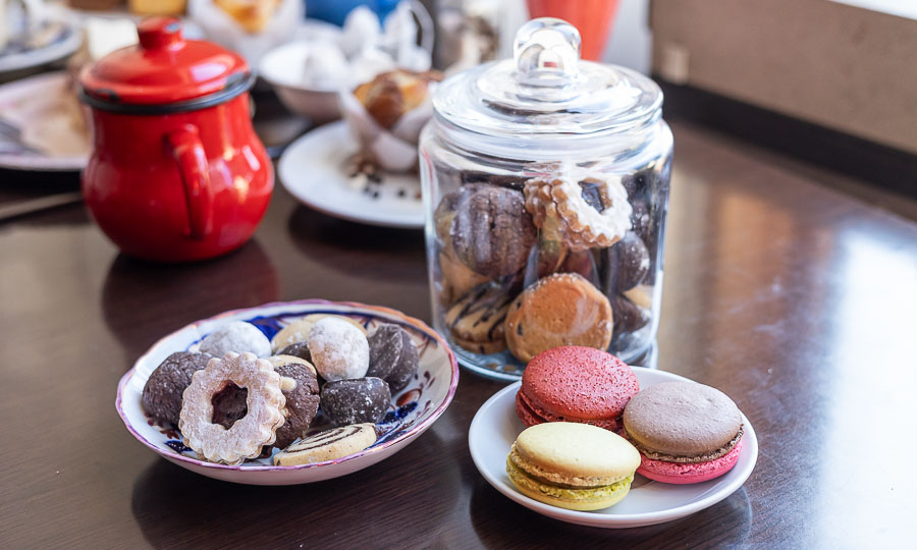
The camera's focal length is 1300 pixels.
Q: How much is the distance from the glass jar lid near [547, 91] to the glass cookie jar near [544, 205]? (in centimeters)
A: Approximately 5.0 cm
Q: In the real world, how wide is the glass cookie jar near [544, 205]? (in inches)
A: Approximately 4.1 in
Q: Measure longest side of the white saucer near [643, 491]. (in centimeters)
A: Approximately 10.3 cm
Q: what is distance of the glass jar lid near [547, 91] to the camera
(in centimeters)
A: Approximately 55.4 cm
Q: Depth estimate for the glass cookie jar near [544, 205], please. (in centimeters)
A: Approximately 54.4 cm
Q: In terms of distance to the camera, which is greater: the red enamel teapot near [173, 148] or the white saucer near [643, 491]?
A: The red enamel teapot
